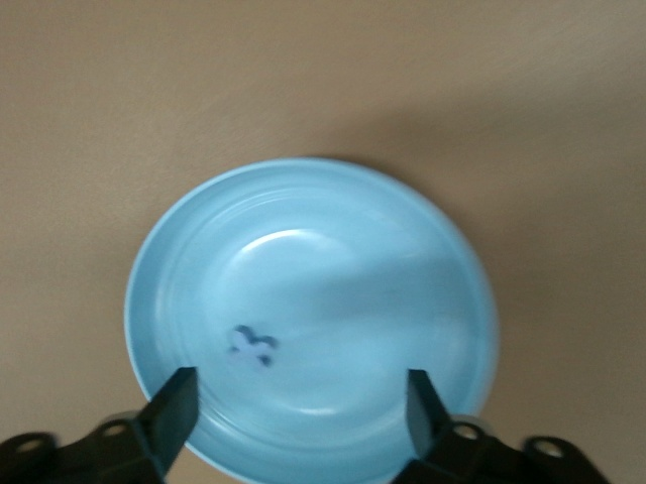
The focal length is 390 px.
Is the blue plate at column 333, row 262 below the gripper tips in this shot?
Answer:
No.
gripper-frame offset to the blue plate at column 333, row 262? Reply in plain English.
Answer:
The gripper should go 1.4 cm to the right, 4.8 cm up and 6.0 cm forward.
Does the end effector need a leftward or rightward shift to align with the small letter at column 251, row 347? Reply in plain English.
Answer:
The small letter at column 251, row 347? left.
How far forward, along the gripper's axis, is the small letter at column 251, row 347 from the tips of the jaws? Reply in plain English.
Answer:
Close to 6.6 cm.
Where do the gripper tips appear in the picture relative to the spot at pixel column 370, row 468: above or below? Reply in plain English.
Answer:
In the picture, the gripper tips are above the spot at pixel column 370, row 468.
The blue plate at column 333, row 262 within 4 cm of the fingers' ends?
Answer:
No.
